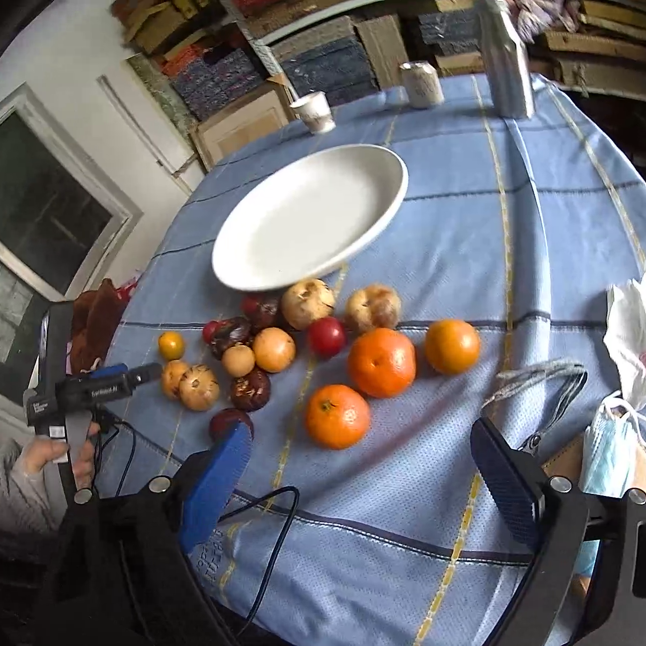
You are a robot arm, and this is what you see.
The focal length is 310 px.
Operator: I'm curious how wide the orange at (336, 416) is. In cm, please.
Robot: 4.4 centimeters
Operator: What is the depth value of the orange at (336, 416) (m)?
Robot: 0.189 meters
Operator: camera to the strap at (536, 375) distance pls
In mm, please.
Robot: 171 millimeters
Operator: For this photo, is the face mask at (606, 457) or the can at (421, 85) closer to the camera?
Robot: the face mask
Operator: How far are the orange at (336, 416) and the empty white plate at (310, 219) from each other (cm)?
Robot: 25.9 centimeters
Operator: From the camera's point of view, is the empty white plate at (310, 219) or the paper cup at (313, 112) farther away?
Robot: the paper cup
